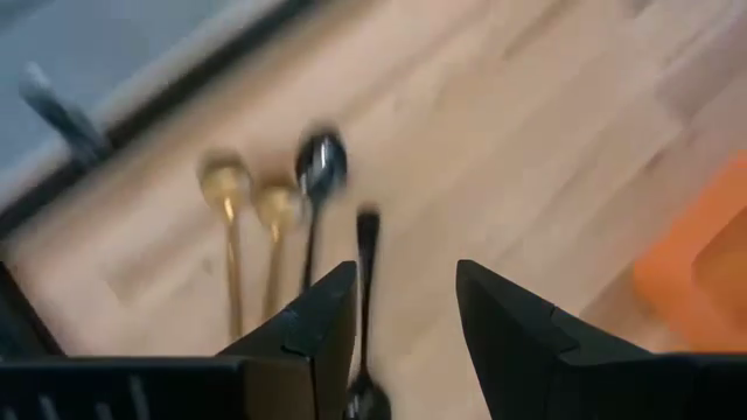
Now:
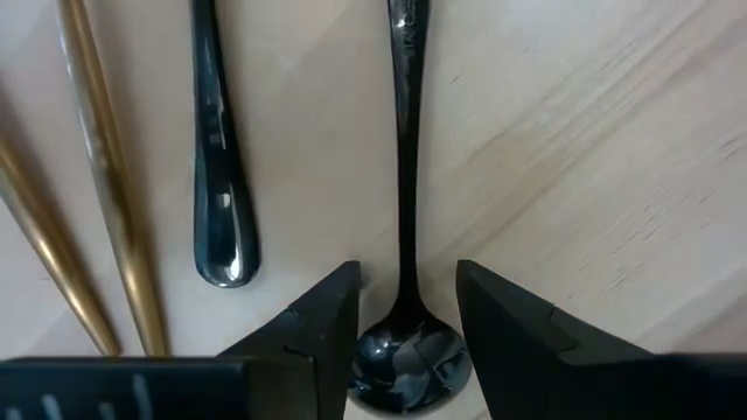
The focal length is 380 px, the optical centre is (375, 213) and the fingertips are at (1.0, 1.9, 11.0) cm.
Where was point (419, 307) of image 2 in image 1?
[368, 382]
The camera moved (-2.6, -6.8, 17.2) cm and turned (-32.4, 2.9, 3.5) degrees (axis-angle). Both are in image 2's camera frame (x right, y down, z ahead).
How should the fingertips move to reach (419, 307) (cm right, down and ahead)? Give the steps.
Same point in image 1: (368, 382)
Lens distortion: small
Without the rotation = (368, 382) rotated by (32.4, -2.9, -3.5) degrees = (353, 158)
Disparity in y = 158 - 307 = -149 px
Pixels from centre = 158 - 213 = -55 px
Depth = (focal length * move down - pixels from centre * move ahead) / disparity = (380 * (-6.8) - (-55) * 17.2) / (-149) = (-2584 - (-946)) / (-149) = -1638 / (-149) = 11.0 cm
Right of the camera = (x - centre x) * depth / focal length = (419 - 375) * 11.0 / 380 = 1.3 cm
Down from the camera = (y - centre y) * depth / focal length = (307 - 213) * 11.0 / 380 = 2.7 cm
Offset = (right, down, depth) - fingertips = (1.3, 2.7, 11.0) - (1.0, 1.9, 11.0) = (0.3, 0.8, 0.0) cm
Between the fingers? yes
